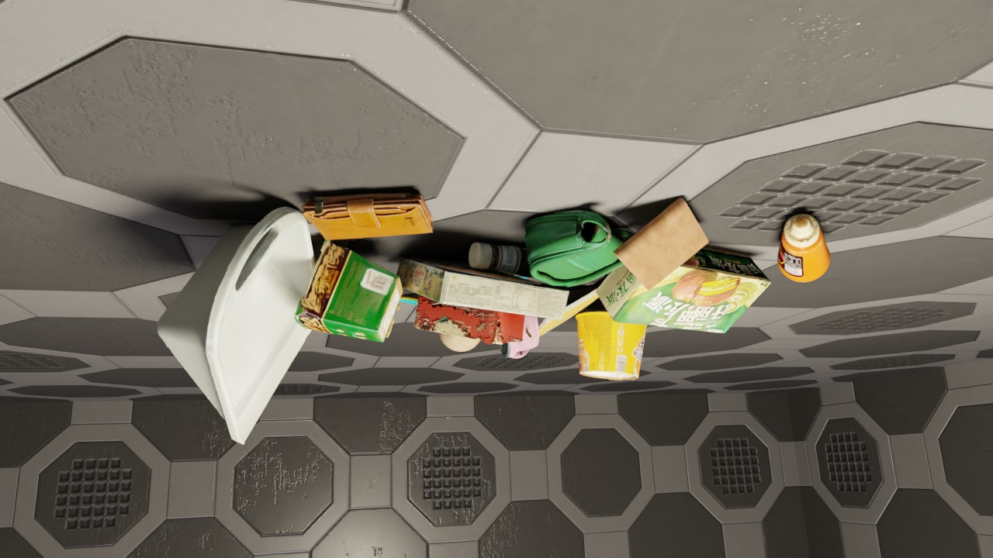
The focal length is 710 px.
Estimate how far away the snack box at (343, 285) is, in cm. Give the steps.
Endpoints: (310, 280), (395, 313)
True size ≈ 12.0 cm
Apparent size = √((395 − 310)² + (313 − 280)²) = 91 px
Depth = focal length × true size / apparent size = 710 × 12.0 / 91 = 93.6 cm
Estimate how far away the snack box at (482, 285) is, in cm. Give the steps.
Endpoints: (399, 277), (567, 305)
True size ≈ 23.3 cm
Apparent size = √((567 − 399)² + (305 − 277)²) = 170 px
Depth = focal length × true size / apparent size = 710 × 23.3 / 170 = 97.3 cm
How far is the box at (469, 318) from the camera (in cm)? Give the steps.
Endpoints: (416, 313), (523, 332)
True size ≈ 17.3 cm
Apparent size = √((523 − 416)² + (332 − 313)²) = 109 px
Depth = focal length × true size / apparent size = 710 × 17.3 / 109 = 112.7 cm
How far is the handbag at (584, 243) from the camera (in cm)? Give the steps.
Endpoints: (524, 234), (631, 234)
True size ≈ 13.3 cm
Apparent size = 631 − 524 = 107 px
Depth = focal length × true size / apparent size = 710 × 13.3 / 107 = 88.3 cm
